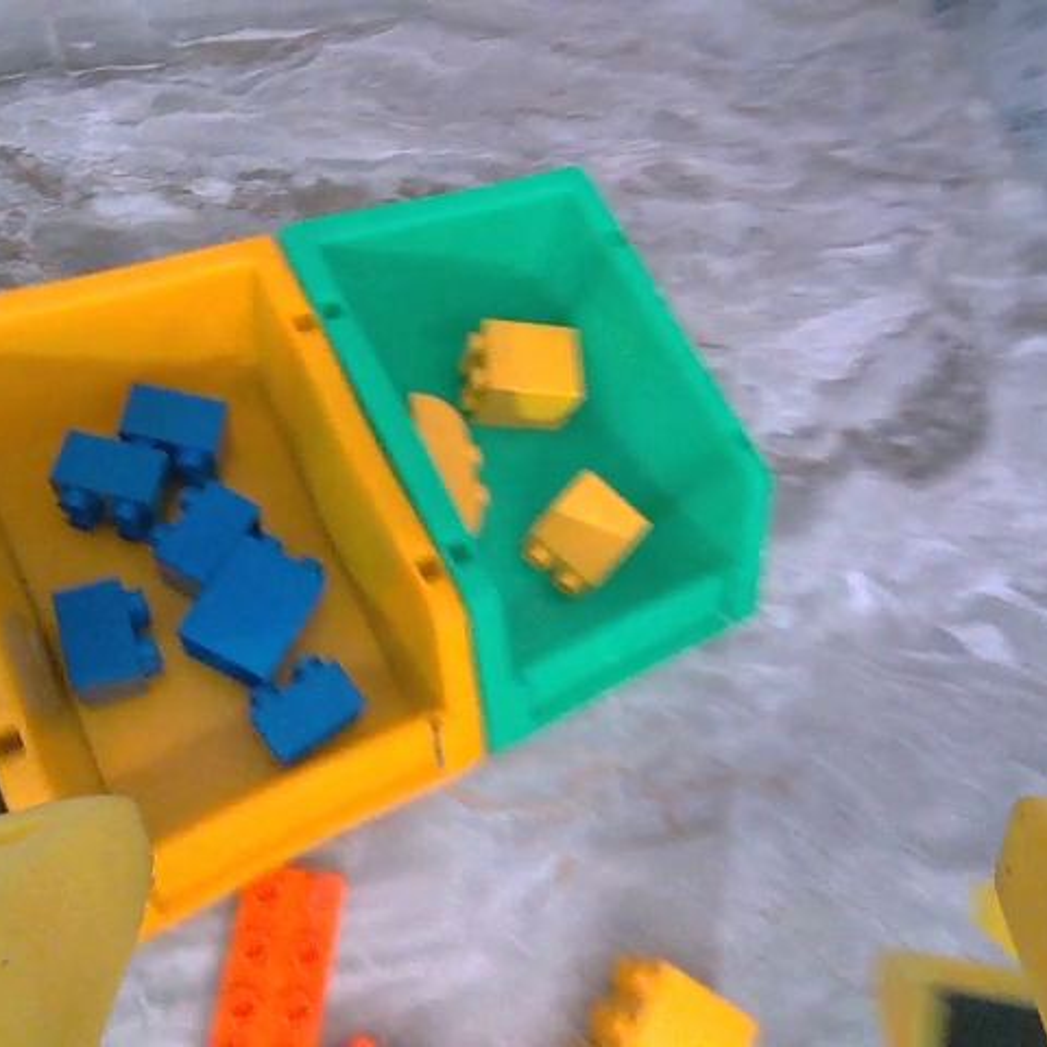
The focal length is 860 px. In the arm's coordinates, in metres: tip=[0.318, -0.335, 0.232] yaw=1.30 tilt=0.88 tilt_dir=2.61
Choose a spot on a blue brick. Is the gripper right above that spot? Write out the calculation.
Blue brick: at (304, 714)
Spot straight below the gripper: (376, 867)
Offset right in the image: about -0.029 m
Offset up in the image: about 0.044 m
Image right, in the arm's axes = (cos(yaw), sin(yaw)) = (cos(1.30), sin(1.30)) = (0.267, 0.964)
Image up, in the arm's axes = (-sin(yaw), cos(yaw)) = (-0.964, 0.267)
Move = offset right * image right + offset up * image up = -0.029 * (0.267, 0.964) + 0.044 * (-0.964, 0.267) = (-0.050, -0.016) m
Target = tip + move = (0.318, -0.335) + (-0.050, -0.016) = (0.268, -0.351) m
Length of the move = sqrt((-0.050)^2 + (-0.016)^2) = 0.052 m
Lined up (within 0.02 m)? 0.052 >= 0.02, so no
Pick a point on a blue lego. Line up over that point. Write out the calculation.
Blue lego: at (110, 659)
Spot straight below the gripper: (376, 867)
Offset right in the image: about -0.087 m
Offset up in the image: about 0.057 m
Image right, in the arm's axes = (cos(yaw), sin(yaw)) = (cos(1.30), sin(1.30)) = (0.267, 0.964)
Image up, in the arm's axes = (-sin(yaw), cos(yaw)) = (-0.964, 0.267)
Move = offset right * image right + offset up * image up = -0.087 * (0.267, 0.964) + 0.057 * (-0.964, 0.267) = (-0.078, -0.069) m
Target = tip + move = (0.318, -0.335) + (-0.078, -0.069) = (0.240, -0.404) m
Length of the move = sqrt((-0.078)^2 + (-0.069)^2) = 0.104 m
Lined up already (within 0.02 m)? 0.104 >= 0.02, so no
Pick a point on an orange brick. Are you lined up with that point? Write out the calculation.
Orange brick: at (291, 910)
Spot straight below the gripper: (376, 867)
Offset right in the image: about -0.026 m
Offset up in the image: about -0.014 m
Image right, in the arm's axes = (cos(yaw), sin(yaw)) = (cos(1.30), sin(1.30)) = (0.267, 0.964)
Image up, in the arm's axes = (-sin(yaw), cos(yaw)) = (-0.964, 0.267)
Move = offset right * image right + offset up * image up = -0.026 * (0.267, 0.964) + (-0.014) * (-0.964, 0.267) = (0.007, -0.029) m
Target = tip + move = (0.318, -0.335) + (0.007, -0.029) = (0.325, -0.364) m
Length of the move = sqrt(0.007^2 + (-0.029)^2) = 0.030 m
Lined up (within 0.02 m)? 0.030 >= 0.02, so no
